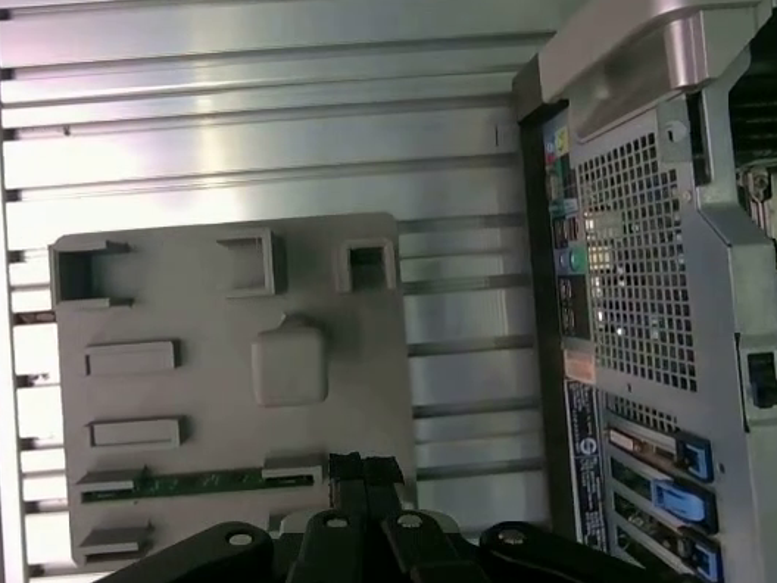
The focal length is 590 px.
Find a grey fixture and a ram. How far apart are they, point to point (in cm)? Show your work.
Grey fixture: at (197, 296), depth ≈ 36.6 cm
Ram: at (221, 482), depth ≈ 35.0 cm
Gap across the image ≈ 11.2 cm
Depth gap = 36.6 − 35.0 = 1.6 cm
Distance = √(gap across the image² + depth gap²) = √(11.2² + 1.6²) = 11.3 cm
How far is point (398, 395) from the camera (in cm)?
36.8
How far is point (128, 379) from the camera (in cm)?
36.2
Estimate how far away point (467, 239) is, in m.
0.378
